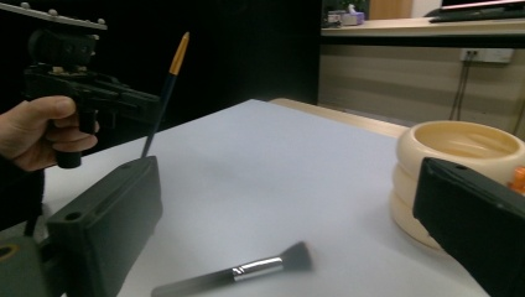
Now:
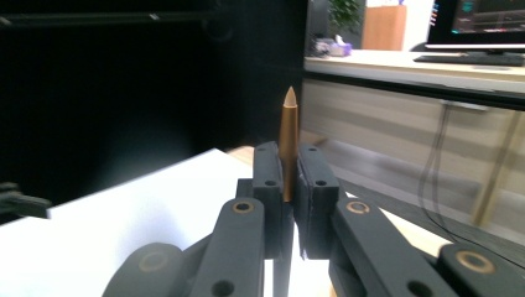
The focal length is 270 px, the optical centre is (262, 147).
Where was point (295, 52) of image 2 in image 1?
[311, 20]
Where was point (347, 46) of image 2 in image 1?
[360, 14]
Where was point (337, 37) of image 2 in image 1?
[349, 7]
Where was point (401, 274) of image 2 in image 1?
on the gripper
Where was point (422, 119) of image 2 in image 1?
[441, 79]
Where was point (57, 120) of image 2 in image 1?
hidden
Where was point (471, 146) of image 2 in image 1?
[492, 102]
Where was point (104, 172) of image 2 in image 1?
hidden
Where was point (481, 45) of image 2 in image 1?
[498, 1]
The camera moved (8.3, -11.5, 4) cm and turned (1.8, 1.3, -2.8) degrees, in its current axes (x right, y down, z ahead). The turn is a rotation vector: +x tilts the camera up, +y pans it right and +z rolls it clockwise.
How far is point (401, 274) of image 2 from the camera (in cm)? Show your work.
Match in image 1: it moves with the camera, so can't triangulate
Depth ≈ 5.0 cm
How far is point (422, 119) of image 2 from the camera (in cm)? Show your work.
Match in image 1: (441, 79)
Lens distortion: small
With the camera's turn undone = (441, 79) rotated by (-1.8, -1.3, 2.8) degrees = (434, 97)
Parallax in y = 97 − 119 = -22 px
Pixels from centre = 97 − 147 = -50 px
Depth = (focal length × move down − pixels from centre × move ahead) / parallax = (270 × (-11.5) − (-50) × 4) / (-22) = (-3105 − (-200)) / (-22) = -2905 / (-22) = 132.0 cm
